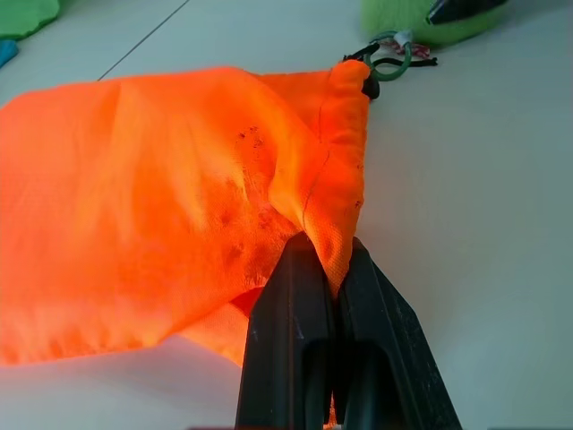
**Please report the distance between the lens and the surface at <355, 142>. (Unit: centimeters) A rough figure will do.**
10

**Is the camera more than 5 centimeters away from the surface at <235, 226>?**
yes

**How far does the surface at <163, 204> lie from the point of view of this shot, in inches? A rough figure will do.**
5

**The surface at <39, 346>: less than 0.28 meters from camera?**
yes

